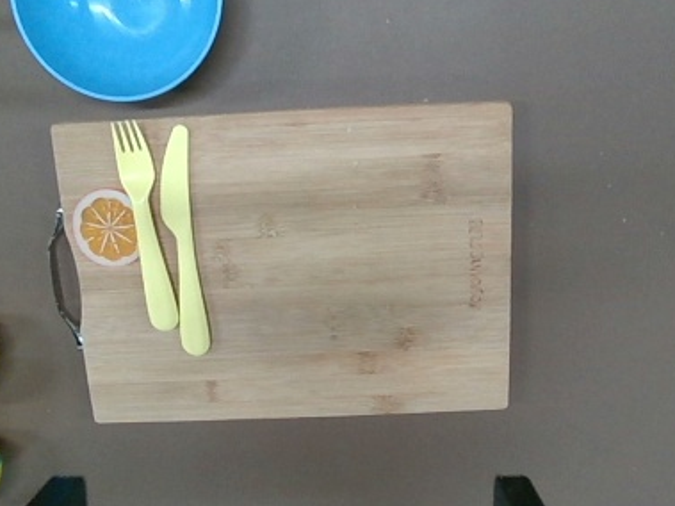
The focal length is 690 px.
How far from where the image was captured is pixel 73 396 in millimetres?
560

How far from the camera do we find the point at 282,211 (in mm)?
504

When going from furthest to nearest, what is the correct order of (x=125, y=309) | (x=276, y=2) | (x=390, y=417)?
(x=390, y=417) > (x=125, y=309) > (x=276, y=2)

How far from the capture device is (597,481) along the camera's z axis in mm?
575

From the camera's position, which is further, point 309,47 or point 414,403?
point 414,403

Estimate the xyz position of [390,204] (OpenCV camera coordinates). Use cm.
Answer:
(3.9, -3.6, 50.2)

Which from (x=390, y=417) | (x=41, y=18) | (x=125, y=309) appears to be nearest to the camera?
(x=41, y=18)

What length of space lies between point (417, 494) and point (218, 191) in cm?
30.0

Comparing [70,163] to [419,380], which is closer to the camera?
[70,163]

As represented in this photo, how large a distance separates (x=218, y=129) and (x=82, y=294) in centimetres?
16.6

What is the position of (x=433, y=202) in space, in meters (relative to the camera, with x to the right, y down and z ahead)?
(0.070, -0.037, 0.501)

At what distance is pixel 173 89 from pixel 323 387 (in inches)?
9.91

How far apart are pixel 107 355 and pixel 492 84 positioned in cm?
35.5

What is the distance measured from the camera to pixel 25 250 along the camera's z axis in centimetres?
52.8

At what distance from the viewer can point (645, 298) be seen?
0.532 metres

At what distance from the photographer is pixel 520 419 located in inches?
22.06

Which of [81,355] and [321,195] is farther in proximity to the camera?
[81,355]

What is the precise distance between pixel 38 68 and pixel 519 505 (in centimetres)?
47.3

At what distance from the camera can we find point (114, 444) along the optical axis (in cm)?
57.1

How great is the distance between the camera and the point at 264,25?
0.482 m

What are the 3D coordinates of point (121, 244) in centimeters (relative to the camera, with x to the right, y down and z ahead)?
(-15.9, -0.6, 50.9)

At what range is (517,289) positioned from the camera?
0.531 m

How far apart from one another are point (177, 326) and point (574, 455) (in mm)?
337
